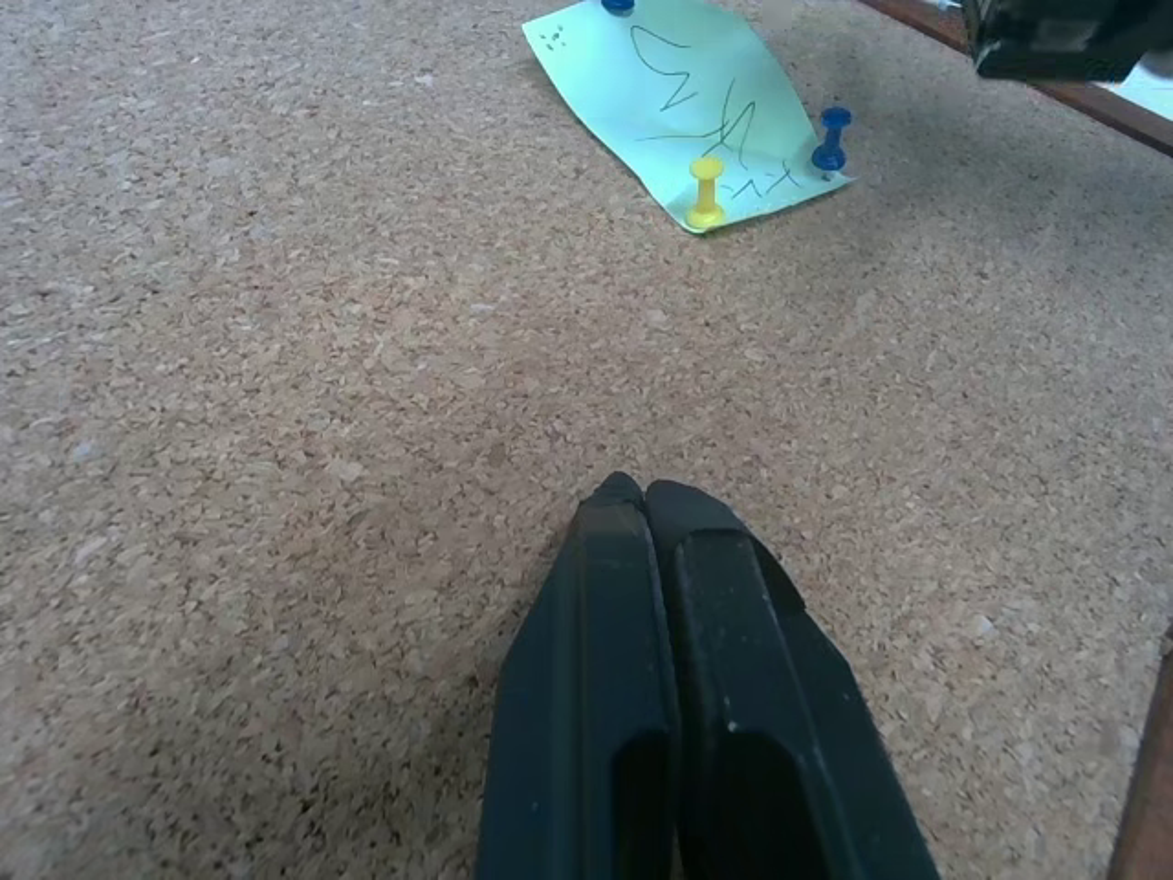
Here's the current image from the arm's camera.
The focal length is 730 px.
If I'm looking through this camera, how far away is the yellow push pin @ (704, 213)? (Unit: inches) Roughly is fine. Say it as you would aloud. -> Six inches.
